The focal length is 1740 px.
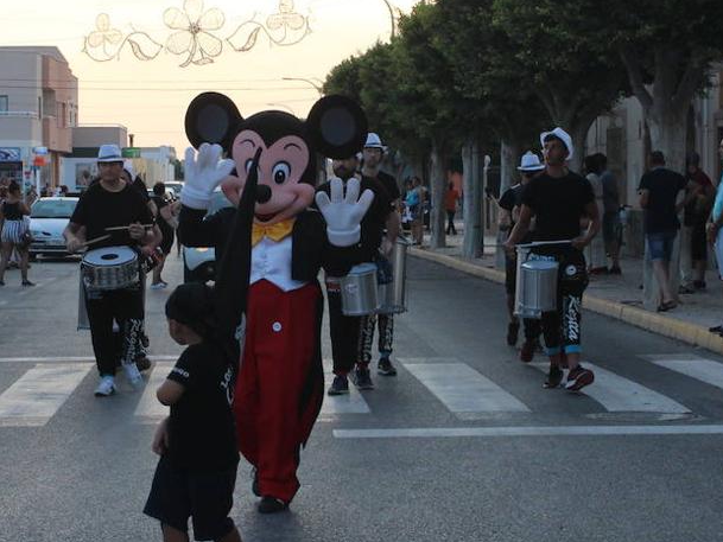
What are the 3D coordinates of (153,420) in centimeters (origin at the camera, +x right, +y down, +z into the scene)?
(-135, 97, 1130)

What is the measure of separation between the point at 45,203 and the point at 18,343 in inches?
837

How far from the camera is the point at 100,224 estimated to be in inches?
502

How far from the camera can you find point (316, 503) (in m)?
8.35

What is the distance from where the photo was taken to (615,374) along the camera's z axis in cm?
1392

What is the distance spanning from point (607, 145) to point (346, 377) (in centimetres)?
3427

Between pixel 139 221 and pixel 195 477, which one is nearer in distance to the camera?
pixel 195 477

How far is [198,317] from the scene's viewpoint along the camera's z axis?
250 inches

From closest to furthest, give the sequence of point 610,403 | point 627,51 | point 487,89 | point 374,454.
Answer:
point 374,454, point 610,403, point 627,51, point 487,89

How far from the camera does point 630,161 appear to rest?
144 ft

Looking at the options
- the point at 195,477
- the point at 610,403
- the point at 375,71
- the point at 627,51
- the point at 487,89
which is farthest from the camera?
the point at 375,71

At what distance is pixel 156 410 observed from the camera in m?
11.7

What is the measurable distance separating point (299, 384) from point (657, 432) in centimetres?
339

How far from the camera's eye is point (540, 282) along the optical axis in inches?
488

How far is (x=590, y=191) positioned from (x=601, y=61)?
15278mm

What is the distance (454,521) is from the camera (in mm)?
7841

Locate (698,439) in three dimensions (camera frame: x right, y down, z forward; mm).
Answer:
(2001, 999, 10370)

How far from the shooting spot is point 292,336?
26.3 ft

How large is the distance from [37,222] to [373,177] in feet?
82.1

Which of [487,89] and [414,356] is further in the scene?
[487,89]

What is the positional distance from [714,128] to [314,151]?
2860cm

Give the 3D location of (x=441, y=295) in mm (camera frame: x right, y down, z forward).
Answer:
(1131, 353, 24746)

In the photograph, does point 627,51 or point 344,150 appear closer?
point 344,150
